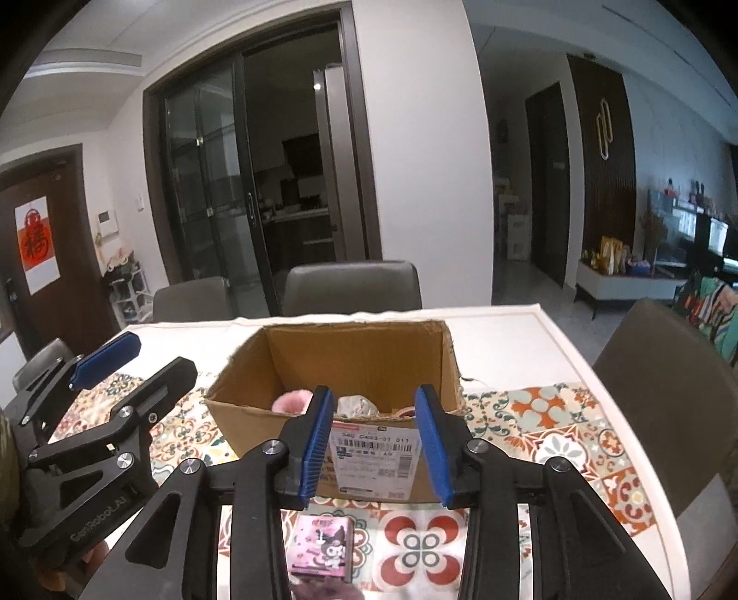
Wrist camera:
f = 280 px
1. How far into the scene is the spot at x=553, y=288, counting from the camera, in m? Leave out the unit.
2.385
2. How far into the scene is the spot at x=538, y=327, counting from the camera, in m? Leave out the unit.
0.540
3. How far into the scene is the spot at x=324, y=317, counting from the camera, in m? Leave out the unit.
0.687
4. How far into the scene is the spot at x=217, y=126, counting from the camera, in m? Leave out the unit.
1.259
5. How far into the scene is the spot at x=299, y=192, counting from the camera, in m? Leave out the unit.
3.322
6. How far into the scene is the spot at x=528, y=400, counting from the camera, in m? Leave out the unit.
0.367
